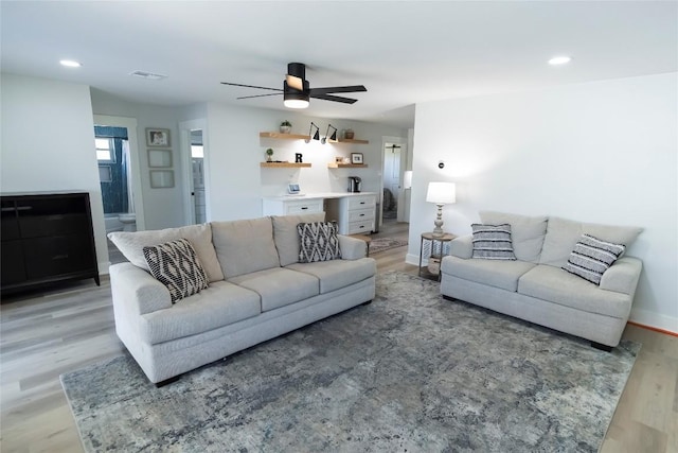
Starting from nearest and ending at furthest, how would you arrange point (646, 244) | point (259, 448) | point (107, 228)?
point (259, 448)
point (646, 244)
point (107, 228)

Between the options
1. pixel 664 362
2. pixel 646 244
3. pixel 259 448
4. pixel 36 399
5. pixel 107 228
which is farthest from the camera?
pixel 107 228

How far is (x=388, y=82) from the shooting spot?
368cm

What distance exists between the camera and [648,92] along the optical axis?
10.5 ft

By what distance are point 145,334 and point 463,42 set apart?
2.87 m

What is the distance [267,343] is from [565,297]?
8.35 ft

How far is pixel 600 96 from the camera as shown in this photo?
346cm

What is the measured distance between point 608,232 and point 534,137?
1278mm

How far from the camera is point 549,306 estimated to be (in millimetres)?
3111

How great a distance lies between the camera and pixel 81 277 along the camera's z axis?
4.02 m

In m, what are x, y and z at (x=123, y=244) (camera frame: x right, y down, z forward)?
(-1.64, 0.14, 2.68)

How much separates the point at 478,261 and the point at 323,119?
443cm

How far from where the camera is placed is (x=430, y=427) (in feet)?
6.57

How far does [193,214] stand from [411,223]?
3.73 metres

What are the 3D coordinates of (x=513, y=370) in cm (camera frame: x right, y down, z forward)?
(127, 105, 257)

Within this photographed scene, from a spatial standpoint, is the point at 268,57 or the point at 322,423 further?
the point at 268,57

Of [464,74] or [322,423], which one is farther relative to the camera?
[464,74]

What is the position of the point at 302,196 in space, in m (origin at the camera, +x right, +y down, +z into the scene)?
(-0.64, -0.52, 6.19)

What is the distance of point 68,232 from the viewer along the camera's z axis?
394cm

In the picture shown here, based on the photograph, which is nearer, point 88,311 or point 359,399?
point 359,399

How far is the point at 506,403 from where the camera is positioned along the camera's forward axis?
87.1 inches

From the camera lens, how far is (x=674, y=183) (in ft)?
10.4

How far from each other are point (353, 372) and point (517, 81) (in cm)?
318
